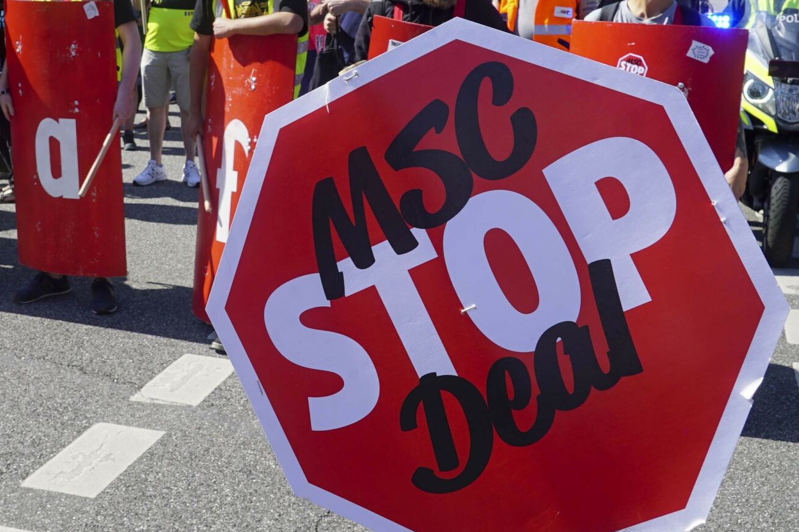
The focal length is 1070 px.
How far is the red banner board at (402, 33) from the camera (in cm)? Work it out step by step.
Opposite edges: (368, 58), (432, 26)
Real size ≈ 25.5 cm
Size in the image = √((432 − 368)² + (58 − 26)²) = 72 px
Distance from the camera = focal length × real size / size in the image = 1070 × 25.5 / 72 = 379.0 cm
